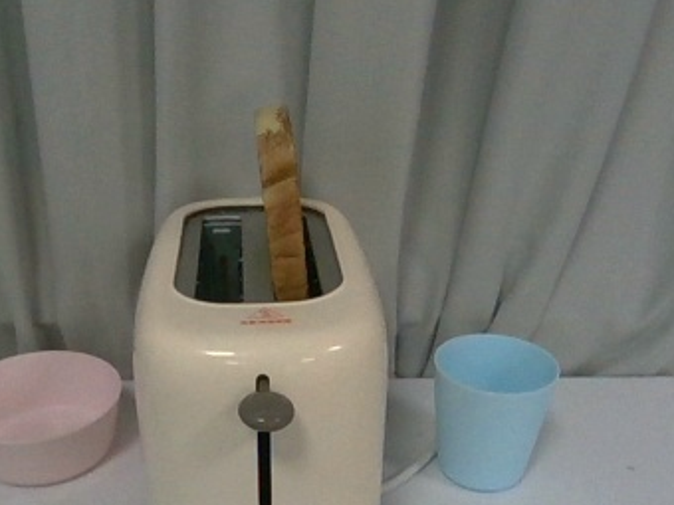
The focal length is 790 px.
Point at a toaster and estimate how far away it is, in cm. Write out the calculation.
Location: (262, 391)
Edge pixels: (135, 395), (385, 395)
Apparent size = 385 − 135 = 250 px
Real size ≈ 12.2 cm
Distance = focal length × real size / apparent size = 790 × 12.2 / 250 = 38.6 cm
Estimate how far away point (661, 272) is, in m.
0.564
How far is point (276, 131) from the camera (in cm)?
39.7
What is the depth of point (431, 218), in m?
0.541
